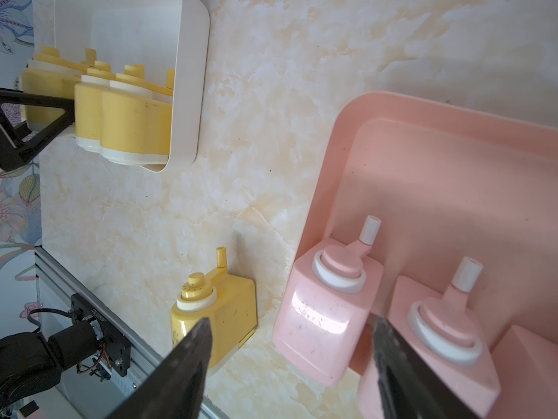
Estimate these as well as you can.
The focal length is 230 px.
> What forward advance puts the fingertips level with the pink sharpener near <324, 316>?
Approx. 3.5 centimetres
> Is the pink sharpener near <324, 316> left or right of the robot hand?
Right
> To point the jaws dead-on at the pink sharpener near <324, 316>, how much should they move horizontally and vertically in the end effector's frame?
1.8 centimetres to the right / 3.3 centimetres down
